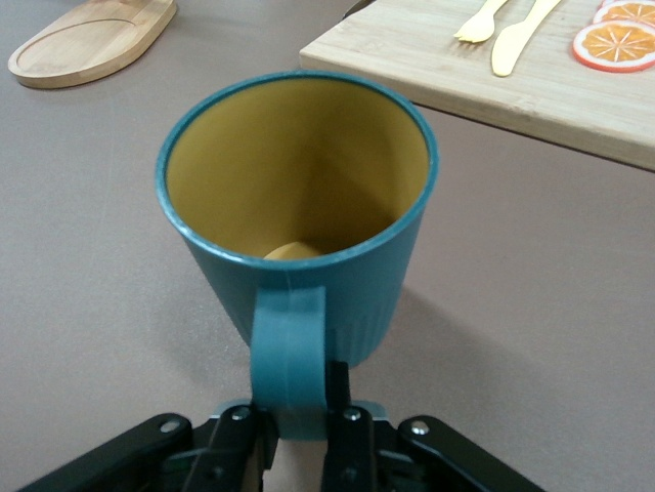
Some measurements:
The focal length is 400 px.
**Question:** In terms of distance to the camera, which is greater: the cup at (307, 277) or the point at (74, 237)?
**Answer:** The point at (74, 237).

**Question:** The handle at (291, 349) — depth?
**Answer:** 9.2 cm.

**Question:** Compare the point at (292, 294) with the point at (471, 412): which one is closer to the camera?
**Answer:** The point at (292, 294).

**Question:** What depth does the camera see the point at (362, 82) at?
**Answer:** 12.7 cm.

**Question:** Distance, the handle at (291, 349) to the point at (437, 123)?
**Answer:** 23.4 cm.

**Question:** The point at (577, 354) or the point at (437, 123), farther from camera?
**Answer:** The point at (437, 123).

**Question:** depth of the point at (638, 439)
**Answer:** 14.8 cm.

